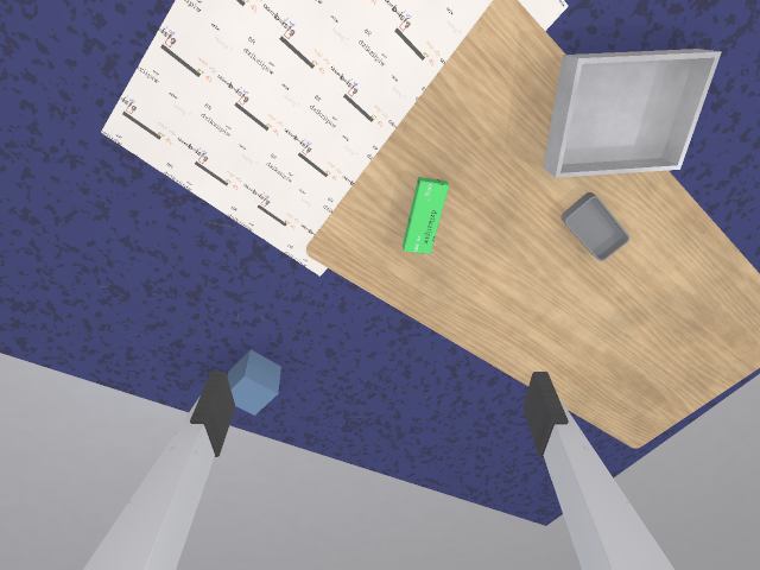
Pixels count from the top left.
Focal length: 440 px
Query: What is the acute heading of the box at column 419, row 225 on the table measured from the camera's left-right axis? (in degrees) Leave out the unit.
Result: 80
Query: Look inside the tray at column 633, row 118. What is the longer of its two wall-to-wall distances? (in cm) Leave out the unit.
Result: 10.4
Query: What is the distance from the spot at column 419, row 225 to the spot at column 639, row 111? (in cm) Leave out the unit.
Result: 20.5
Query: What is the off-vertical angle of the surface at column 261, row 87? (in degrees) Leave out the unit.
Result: 90
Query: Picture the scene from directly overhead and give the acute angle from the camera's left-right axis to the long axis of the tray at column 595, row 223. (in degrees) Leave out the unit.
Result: 44
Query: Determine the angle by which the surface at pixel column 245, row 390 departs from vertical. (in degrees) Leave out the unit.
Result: 90
